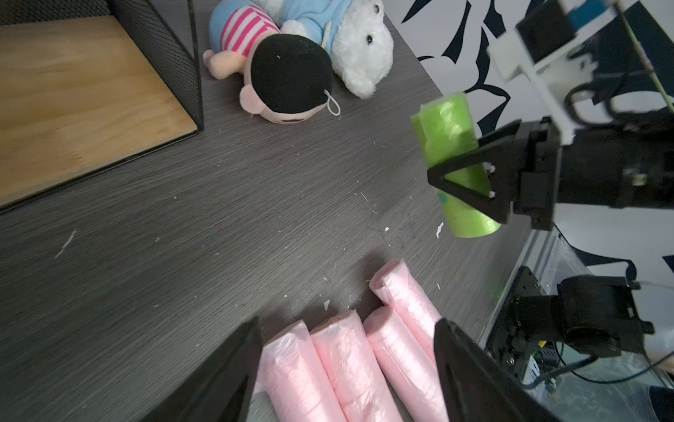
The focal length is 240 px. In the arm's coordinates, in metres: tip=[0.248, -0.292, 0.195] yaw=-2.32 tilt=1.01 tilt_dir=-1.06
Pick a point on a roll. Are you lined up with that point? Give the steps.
Roll: pixel (445, 128)
Where the gripper would land, going straight down: (274, 334)
Gap right in the picture: about 0.110 m
Gap up in the picture: about 0.159 m
Picture right, in the arm's axes = (cos(yaw), sin(yaw)) = (cos(-2.32), sin(-2.32)) = (-0.681, -0.732)
Picture up, in the arm's axes = (-sin(yaw), cos(yaw)) = (0.732, -0.681)
Move = gap right * picture right + gap up * picture up = 0.110 * (-0.681, -0.732) + 0.159 * (0.732, -0.681) = (0.041, -0.189) m
New position = tip + move = (0.248, -0.292) + (0.041, -0.189) = (0.289, -0.481) m
Length of the move = sqrt(0.041^2 + (-0.189)^2) = 0.193 m
Lined up (within 0.02 m)? 0.193 >= 0.02, so no
